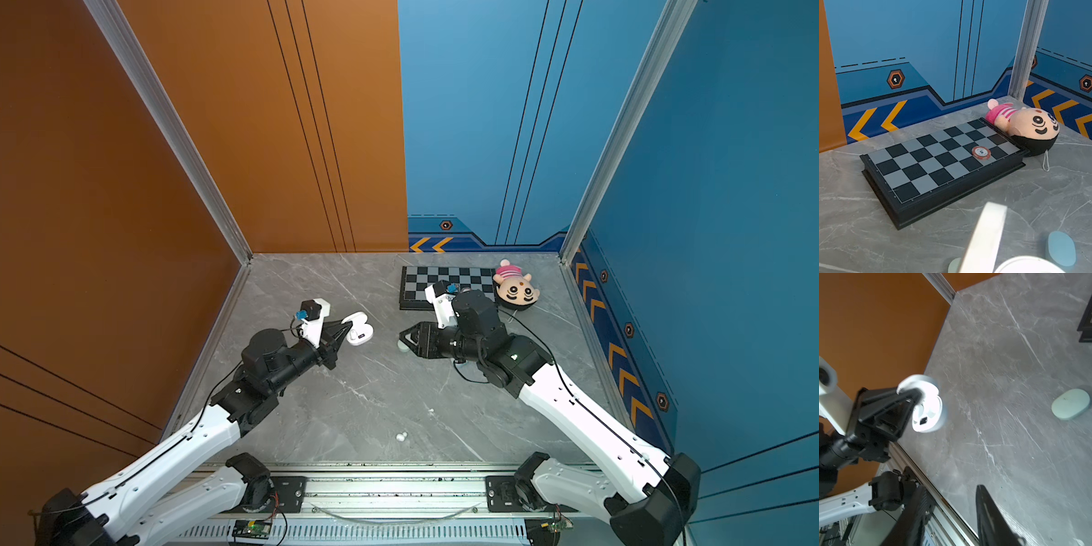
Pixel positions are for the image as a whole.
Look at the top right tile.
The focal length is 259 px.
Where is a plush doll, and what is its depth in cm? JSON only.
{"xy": [1030, 122], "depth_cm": 56.4}
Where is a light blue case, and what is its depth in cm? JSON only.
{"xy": [1062, 249], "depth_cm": 38.8}
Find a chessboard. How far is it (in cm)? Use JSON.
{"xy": [935, 165], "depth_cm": 49.6}
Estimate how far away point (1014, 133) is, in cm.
58.1
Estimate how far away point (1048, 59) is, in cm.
80.9
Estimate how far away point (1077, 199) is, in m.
0.51
